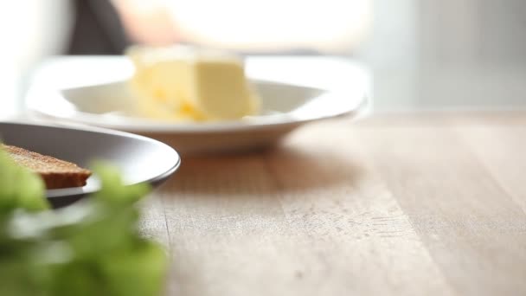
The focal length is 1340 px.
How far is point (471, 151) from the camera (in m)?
0.81
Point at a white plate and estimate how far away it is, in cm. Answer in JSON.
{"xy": [275, 90], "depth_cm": 85.4}
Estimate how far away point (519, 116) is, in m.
0.91
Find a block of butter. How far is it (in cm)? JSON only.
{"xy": [190, 84], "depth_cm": 81.3}
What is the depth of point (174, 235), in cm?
63.7
